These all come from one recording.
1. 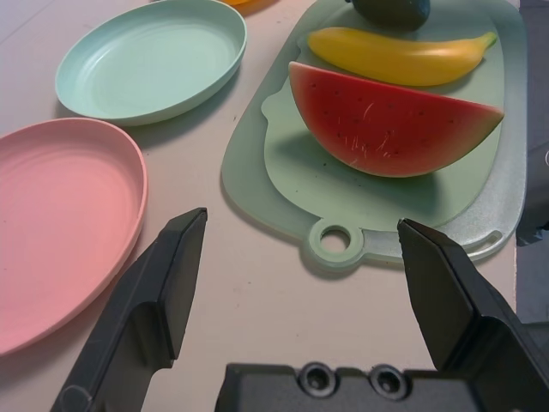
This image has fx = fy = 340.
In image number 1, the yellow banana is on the right.
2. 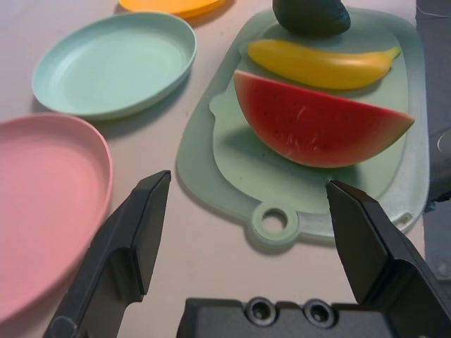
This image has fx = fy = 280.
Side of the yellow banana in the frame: right.
